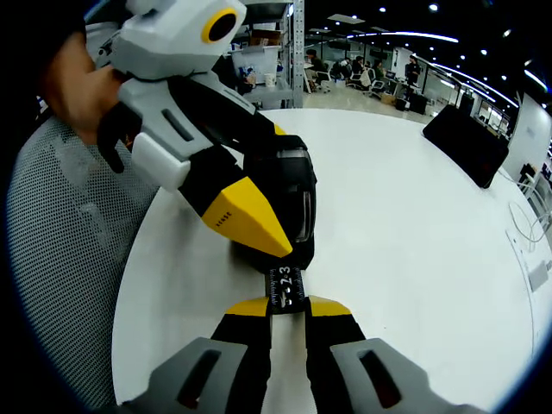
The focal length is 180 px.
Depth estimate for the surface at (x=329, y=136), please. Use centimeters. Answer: 30 cm
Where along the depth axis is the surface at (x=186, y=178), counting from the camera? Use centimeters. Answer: 8 cm
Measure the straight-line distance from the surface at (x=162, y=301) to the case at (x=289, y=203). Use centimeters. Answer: 14 cm
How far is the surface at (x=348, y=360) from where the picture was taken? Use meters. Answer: 0.05 m
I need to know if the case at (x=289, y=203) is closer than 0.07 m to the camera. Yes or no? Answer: no
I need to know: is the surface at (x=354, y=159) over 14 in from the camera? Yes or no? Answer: no
